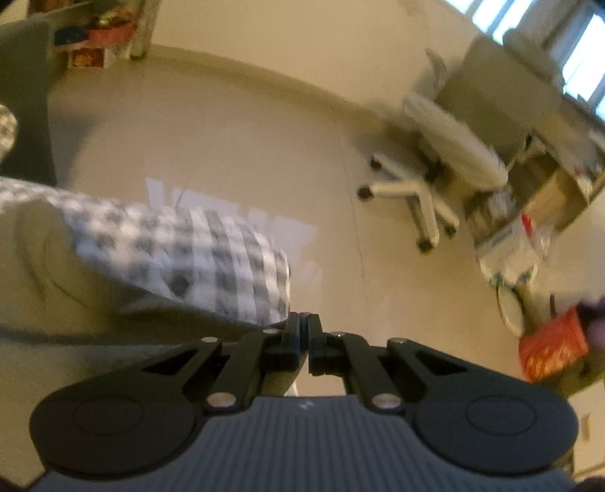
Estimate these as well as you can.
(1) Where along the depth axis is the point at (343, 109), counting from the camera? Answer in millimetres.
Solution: Roughly 1579 millimetres from the viewpoint.
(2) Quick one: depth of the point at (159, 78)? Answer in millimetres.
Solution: I'd say 1061 millimetres.
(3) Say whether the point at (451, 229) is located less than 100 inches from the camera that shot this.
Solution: Yes
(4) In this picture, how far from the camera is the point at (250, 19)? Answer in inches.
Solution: Around 44.9 inches.
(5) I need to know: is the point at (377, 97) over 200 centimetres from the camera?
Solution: No
